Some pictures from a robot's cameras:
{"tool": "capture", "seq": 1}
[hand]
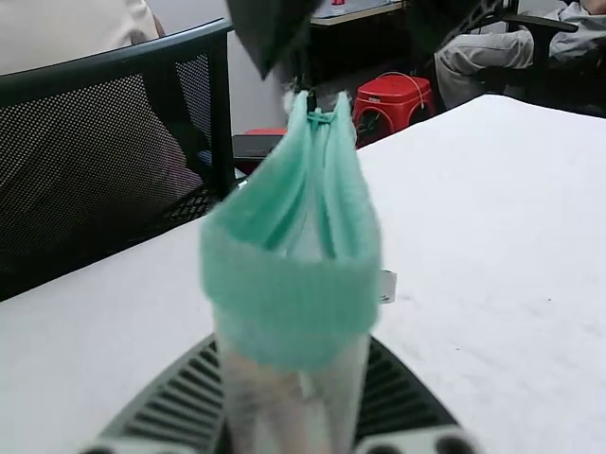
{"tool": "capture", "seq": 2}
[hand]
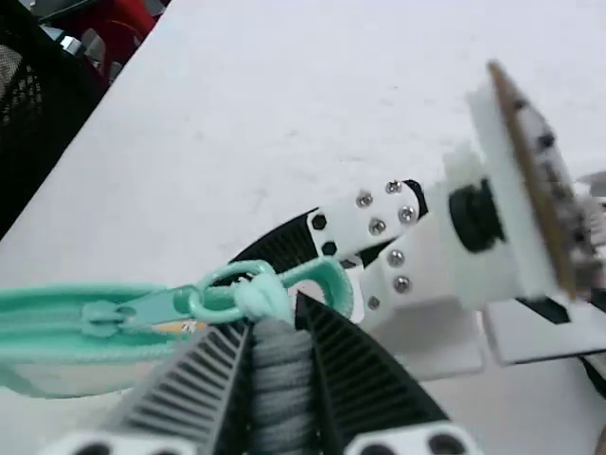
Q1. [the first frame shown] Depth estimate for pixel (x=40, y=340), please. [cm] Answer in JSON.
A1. {"value_cm": 33.2}

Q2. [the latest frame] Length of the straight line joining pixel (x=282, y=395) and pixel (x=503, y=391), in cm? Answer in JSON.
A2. {"value_cm": 23.7}

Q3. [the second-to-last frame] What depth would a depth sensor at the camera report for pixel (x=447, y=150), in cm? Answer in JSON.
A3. {"value_cm": 49.5}

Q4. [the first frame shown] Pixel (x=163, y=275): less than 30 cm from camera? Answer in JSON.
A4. {"value": false}

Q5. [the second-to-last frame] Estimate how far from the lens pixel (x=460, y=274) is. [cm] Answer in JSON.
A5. {"value_cm": 33.6}

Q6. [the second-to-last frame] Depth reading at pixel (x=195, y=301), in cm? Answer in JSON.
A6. {"value_cm": 34.6}

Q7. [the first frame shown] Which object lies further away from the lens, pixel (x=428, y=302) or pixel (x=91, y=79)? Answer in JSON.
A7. {"value": "pixel (x=91, y=79)"}

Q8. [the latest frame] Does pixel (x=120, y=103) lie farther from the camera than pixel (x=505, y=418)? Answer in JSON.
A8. {"value": true}

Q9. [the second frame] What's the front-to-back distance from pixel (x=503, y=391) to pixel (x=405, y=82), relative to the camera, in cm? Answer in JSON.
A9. {"value_cm": 11.2}

